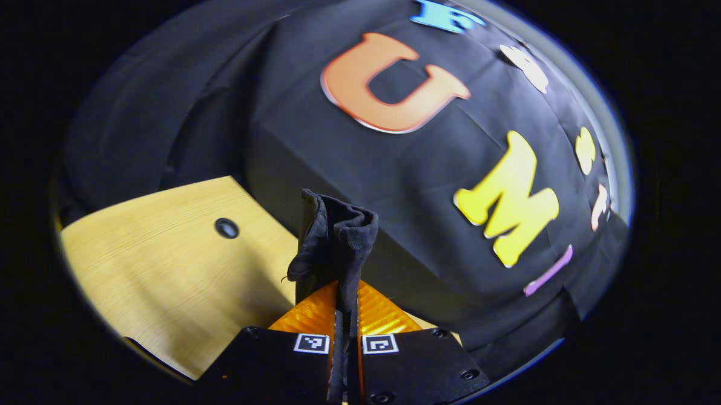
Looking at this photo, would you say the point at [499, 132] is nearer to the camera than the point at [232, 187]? yes
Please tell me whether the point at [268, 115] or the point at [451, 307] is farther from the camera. Farther: the point at [451, 307]
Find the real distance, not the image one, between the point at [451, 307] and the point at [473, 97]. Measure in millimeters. Straight line: 679mm.
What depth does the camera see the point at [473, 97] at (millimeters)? It's roughly 337mm from the lens.
